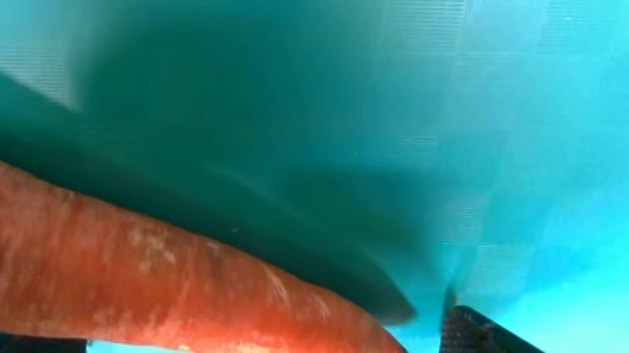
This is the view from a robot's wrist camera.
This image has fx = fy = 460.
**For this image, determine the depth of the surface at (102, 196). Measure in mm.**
Roughly 80 millimeters from the viewpoint.

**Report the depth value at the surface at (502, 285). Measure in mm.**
Roughly 103 millimeters.

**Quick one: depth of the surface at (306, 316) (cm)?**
I'd say 8.4 centimeters.

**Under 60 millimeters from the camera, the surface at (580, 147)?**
nope

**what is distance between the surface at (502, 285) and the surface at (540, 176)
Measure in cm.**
About 2.6 centimeters apart.

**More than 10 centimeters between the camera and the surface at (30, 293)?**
nope

